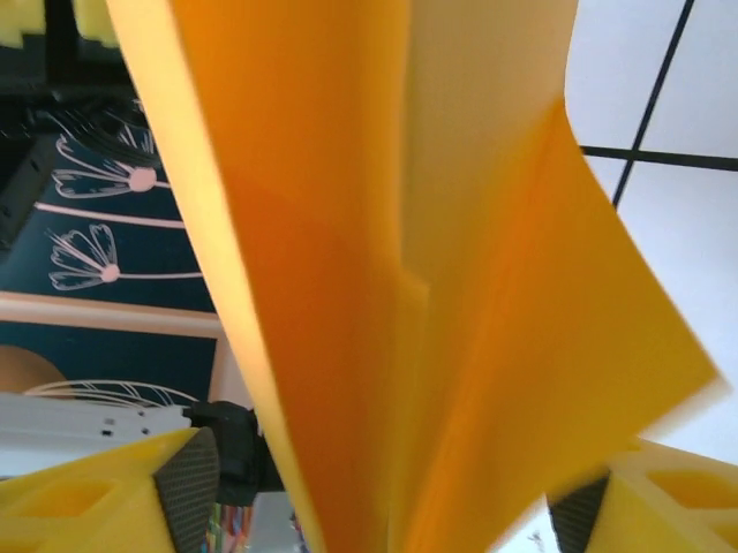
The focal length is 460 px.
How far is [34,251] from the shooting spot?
61.6 cm

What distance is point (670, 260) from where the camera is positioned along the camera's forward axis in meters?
0.157

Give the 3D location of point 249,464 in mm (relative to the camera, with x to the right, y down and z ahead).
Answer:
(-113, 175, 433)

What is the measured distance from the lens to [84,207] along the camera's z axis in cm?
61.9

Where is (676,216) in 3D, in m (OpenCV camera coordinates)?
(0.107, -0.023, 0.157)

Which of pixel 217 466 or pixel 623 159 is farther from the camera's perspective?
pixel 623 159

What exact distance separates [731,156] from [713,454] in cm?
9.3

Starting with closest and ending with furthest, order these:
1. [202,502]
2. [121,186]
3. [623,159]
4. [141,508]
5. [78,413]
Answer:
[141,508], [202,502], [623,159], [78,413], [121,186]

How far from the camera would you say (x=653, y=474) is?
0.069 meters

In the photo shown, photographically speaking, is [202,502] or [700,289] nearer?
[202,502]

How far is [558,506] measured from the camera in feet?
0.267

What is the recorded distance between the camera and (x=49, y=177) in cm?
22.9

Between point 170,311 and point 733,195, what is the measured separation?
0.703 metres

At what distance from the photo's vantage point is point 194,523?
0.272ft

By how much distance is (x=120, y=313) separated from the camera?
67.7 cm

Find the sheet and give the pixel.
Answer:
(347, 230)

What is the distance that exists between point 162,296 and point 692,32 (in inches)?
27.15
